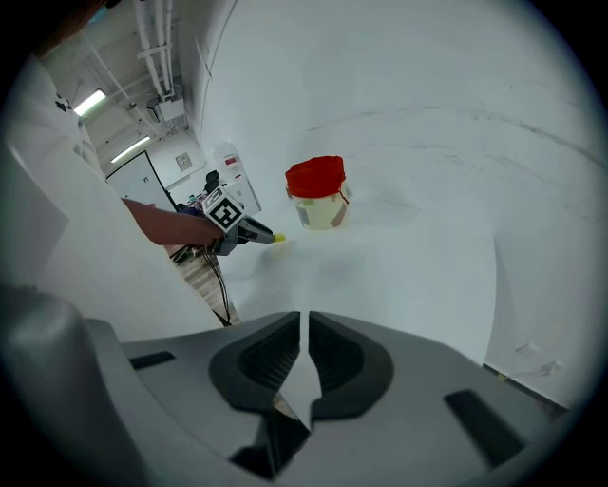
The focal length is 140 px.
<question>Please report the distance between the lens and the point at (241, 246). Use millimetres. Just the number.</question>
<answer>511</answer>
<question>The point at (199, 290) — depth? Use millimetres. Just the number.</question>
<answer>1469</answer>
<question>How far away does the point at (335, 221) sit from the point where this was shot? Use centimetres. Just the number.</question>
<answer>43.8</answer>
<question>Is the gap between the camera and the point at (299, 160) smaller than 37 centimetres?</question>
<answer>no</answer>
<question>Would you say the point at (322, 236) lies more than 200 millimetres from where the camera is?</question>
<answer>yes</answer>
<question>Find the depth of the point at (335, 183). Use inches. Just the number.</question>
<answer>14.5</answer>
